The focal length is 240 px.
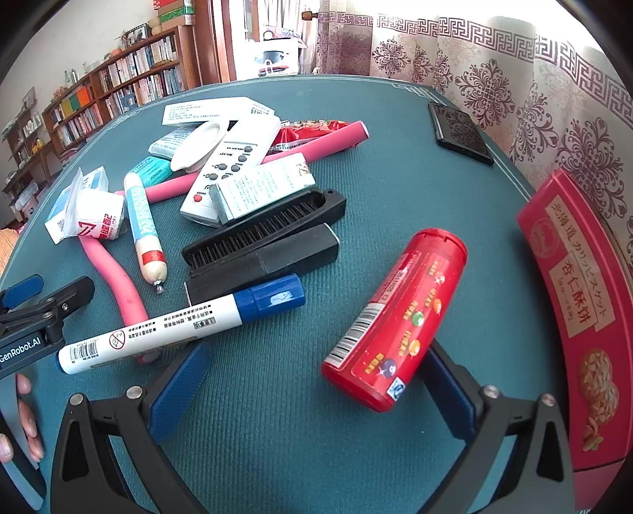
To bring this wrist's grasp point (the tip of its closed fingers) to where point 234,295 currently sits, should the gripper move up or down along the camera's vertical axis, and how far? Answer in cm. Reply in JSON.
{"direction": "up", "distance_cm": 2.6}

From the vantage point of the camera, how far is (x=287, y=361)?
0.352ft

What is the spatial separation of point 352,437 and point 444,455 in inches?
1.91

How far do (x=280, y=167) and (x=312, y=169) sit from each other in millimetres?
51

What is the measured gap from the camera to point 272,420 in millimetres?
92

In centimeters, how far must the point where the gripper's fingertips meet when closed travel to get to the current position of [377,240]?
7.0

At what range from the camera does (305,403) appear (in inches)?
3.83

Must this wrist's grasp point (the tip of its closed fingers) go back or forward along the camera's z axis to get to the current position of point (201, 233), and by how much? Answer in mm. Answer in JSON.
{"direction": "forward", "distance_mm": 22}

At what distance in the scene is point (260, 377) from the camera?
0.103 metres

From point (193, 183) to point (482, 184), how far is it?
0.264 metres

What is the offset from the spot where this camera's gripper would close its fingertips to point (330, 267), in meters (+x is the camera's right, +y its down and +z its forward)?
(0.009, -0.038, 0.007)

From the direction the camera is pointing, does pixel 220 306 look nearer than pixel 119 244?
Yes

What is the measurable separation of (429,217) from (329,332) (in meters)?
0.111

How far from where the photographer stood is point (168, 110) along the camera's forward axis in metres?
0.190

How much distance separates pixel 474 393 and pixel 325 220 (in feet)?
0.393

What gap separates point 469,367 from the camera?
0.101 m

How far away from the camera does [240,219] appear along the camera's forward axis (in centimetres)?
13.1

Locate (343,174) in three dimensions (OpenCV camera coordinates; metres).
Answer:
(0.025, -0.077, 0.182)

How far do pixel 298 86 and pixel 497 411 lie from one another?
0.469 meters

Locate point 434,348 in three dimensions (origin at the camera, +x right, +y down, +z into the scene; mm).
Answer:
(53, 34, 92)

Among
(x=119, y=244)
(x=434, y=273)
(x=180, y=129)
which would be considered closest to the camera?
(x=434, y=273)

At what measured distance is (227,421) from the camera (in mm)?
91

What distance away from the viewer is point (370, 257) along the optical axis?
0.455 feet

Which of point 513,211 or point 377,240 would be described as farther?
point 513,211

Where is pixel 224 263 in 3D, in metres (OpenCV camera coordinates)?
(-0.044, -0.003, 0.116)

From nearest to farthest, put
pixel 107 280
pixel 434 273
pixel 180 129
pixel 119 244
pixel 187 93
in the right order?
pixel 434 273
pixel 107 280
pixel 119 244
pixel 180 129
pixel 187 93

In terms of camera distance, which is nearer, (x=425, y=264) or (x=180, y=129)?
(x=425, y=264)
